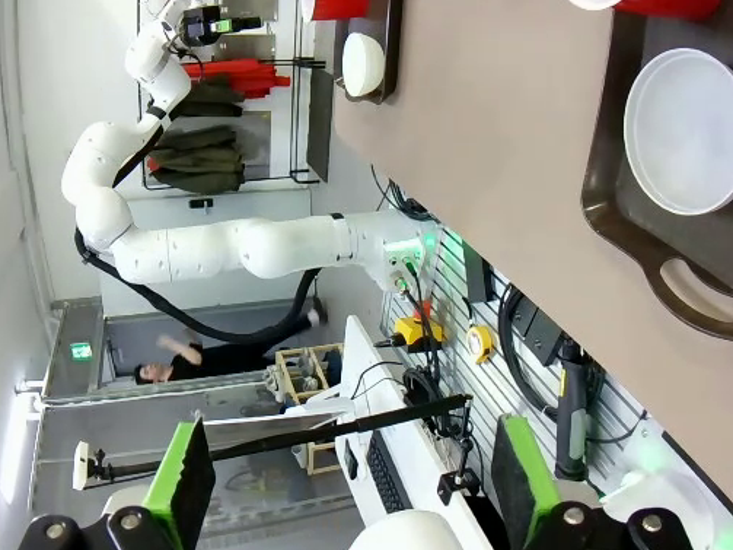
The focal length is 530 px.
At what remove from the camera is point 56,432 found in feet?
10.646

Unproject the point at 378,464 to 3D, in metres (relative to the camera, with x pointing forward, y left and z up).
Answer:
(1.382, -0.035, -0.517)

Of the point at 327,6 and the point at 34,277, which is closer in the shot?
the point at 327,6

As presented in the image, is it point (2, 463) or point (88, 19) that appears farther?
point (88, 19)

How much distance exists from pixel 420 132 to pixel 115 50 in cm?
356.9

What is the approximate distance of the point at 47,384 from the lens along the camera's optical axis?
11.586 ft

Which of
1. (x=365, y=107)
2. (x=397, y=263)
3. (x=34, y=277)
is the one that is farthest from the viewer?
(x=34, y=277)

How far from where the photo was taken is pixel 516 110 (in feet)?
1.845

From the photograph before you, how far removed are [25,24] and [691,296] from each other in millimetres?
4310

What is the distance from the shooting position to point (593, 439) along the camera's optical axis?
26.67 inches

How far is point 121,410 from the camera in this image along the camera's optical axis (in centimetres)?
359.1

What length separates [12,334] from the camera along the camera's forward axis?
3.246 m

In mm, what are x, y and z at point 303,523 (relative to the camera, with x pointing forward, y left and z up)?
(3062, 384, -1559)

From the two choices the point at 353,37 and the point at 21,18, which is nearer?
the point at 353,37

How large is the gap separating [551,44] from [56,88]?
4051mm

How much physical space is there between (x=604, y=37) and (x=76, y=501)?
3.612 meters

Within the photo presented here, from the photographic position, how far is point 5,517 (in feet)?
8.437

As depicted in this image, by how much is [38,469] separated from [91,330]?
1.613 metres

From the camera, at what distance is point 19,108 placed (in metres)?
3.308

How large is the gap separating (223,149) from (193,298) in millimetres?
1325

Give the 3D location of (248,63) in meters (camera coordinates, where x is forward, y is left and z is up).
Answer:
(3.739, 0.886, 1.614)

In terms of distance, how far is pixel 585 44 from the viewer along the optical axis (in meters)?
0.441

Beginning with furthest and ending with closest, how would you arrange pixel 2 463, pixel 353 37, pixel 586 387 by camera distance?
pixel 2 463 → pixel 353 37 → pixel 586 387
